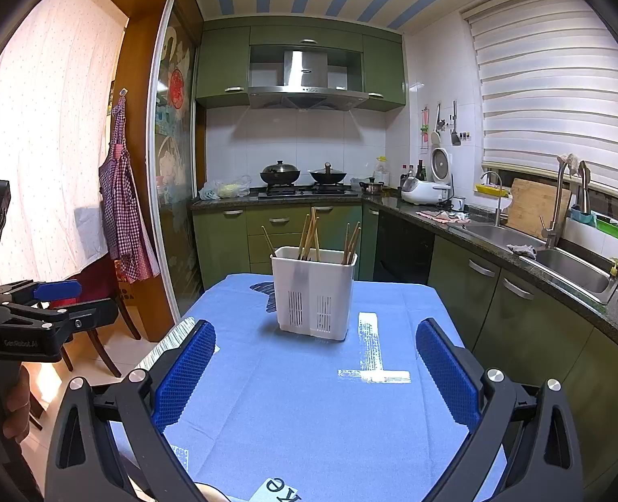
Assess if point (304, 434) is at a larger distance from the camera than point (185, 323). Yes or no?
no
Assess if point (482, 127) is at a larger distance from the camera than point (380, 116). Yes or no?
no
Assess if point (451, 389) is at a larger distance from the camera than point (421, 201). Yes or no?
no
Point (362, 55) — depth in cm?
160
